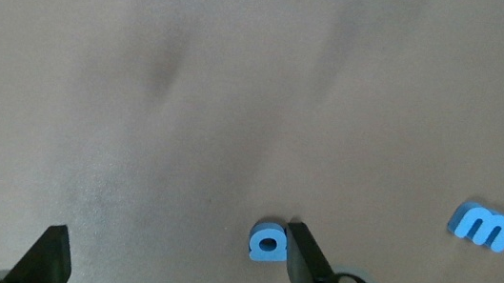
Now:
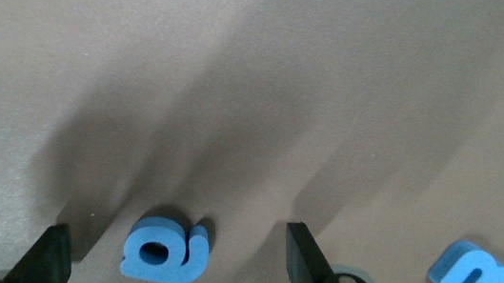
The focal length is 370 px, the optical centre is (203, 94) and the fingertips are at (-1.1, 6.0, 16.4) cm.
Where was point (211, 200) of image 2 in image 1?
[295, 207]
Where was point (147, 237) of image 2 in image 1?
[263, 236]
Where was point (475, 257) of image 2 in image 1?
[476, 212]
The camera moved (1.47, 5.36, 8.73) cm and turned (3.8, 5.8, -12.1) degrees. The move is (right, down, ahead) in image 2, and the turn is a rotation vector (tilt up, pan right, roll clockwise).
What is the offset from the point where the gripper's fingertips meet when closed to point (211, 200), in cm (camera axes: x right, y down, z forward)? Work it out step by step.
Same point in image 1: (295, 207)
Lens distortion: small
With the camera's turn undone = (295, 207) rotated by (-3.8, -5.8, 12.1) degrees = (230, 245)
Parallax in y = 245 − 200 = 45 px
Pixels from centre = 245 − 94 = 151 px
Depth = (focal length × move down − pixels from centre × move ahead) / parallax = (370 × 5.36 − 151 × 8.73) / 45 = (1983.2 − 1318.23) / 45 = 664.97 / 45 = 14.8 cm
Right of the camera = (x − centre x) × depth / focal length = (211 − 203) × 14.8 / 370 = 0.3 cm
Down from the camera = (y − centre y) × depth / focal length = (200 − 94) × 14.8 / 370 = 4.2 cm
Offset = (right, down, depth) − fingertips = (0.3, 4.2, 14.8) − (-1.1, 6.0, 16.4) = (1.4, -1.8, -1.6) cm
Between the fingers? no
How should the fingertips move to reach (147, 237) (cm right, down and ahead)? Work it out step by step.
Same point in image 1: (263, 236)
Lens distortion: small
With the camera's turn undone = (263, 236) rotated by (-3.8, -5.8, 12.1) degrees = (192, 269)
Parallax in x = 192 − 147 = 45 px
Pixels from centre = 192 − 203 = -11 px
Depth = (focal length × move right − pixels from centre × move ahead) / parallax = (370 × 1.47 − (-11) × 8.73) / 45 = (543.9 − (-96.03)) / 45 = 639.93 / 45 = 14.2 cm
Right of the camera = (x − centre x) × depth / focal length = (147 − 203) × 14.2 / 370 = -2.1 cm
Down from the camera = (y − centre y) × depth / focal length = (237 − 94) × 14.2 / 370 = 5.5 cm
Offset = (right, down, depth) − fingertips = (-2.1, 5.5, 14.2) − (-1.1, 6.0, 16.4) = (-1.0, -0.5, -2.2) cm
Between the fingers? yes
